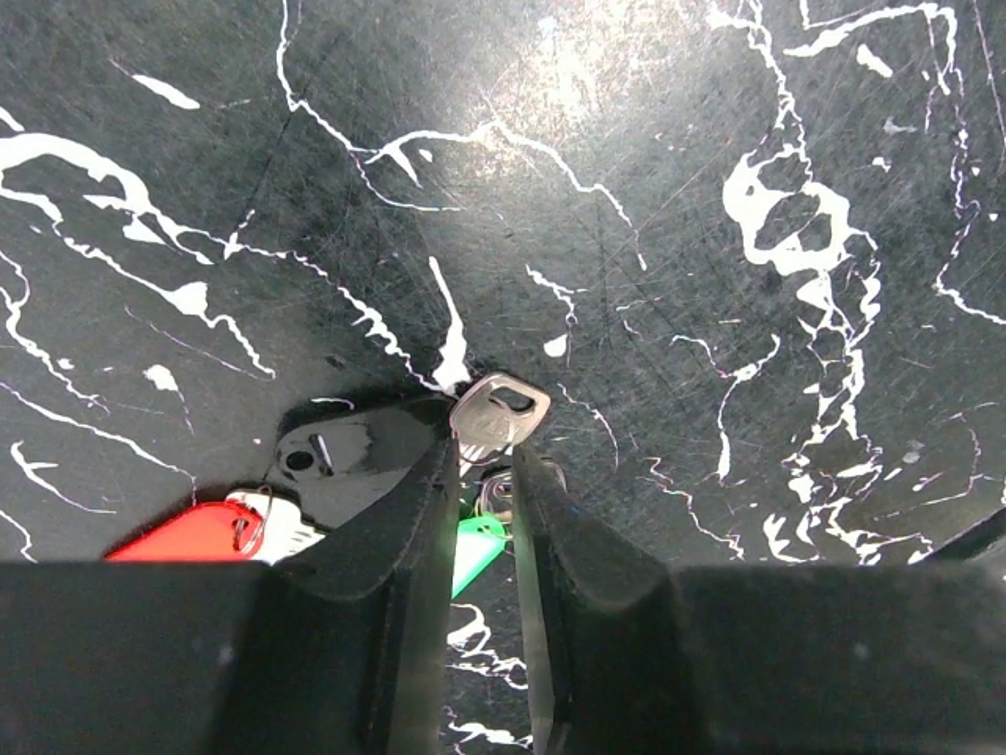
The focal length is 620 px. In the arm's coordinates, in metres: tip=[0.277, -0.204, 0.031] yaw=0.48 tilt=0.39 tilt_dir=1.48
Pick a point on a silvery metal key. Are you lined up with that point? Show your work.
Silvery metal key: at (488, 425)
Going straight down, the gripper lands at: (475, 433)
Offset right in the picture ≈ 0.003 m
Offset up in the picture ≈ 0.002 m
Picture right, in the arm's axes = (cos(yaw), sin(yaw)) = (cos(0.48), sin(0.48)) = (0.887, 0.462)
Picture up, in the arm's axes = (-sin(yaw), cos(yaw)) = (-0.462, 0.887)
Move = offset right * picture right + offset up * picture up = 0.003 * (0.887, 0.462) + 0.002 * (-0.462, 0.887) = (0.002, 0.003) m
New position = tip + move = (0.277, -0.204) + (0.002, 0.003) = (0.279, -0.201) m
Distance to move = sqrt(0.002^2 + 0.003^2) = 0.004 m
Lined up (within 0.02 m)? 0.004 < 0.02, so yes
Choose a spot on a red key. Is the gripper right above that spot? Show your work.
Red key: at (222, 530)
Going straight down, the gripper lands at: (475, 433)
Offset right in the picture ≈ -0.066 m
Offset up in the picture ≈ -0.022 m
Picture right, in the arm's axes = (cos(yaw), sin(yaw)) = (cos(0.48), sin(0.48)) = (0.887, 0.462)
Picture up, in the arm's axes = (-sin(yaw), cos(yaw)) = (-0.462, 0.887)
Move = offset right * picture right + offset up * picture up = -0.066 * (0.887, 0.462) + (-0.022) * (-0.462, 0.887) = (-0.048, -0.050) m
New position = tip + move = (0.277, -0.204) + (-0.048, -0.050) = (0.229, -0.254) m
Distance to move = sqrt((-0.048)^2 + (-0.050)^2) = 0.069 m
Lined up (within 0.02 m)? 0.069 >= 0.02, so no
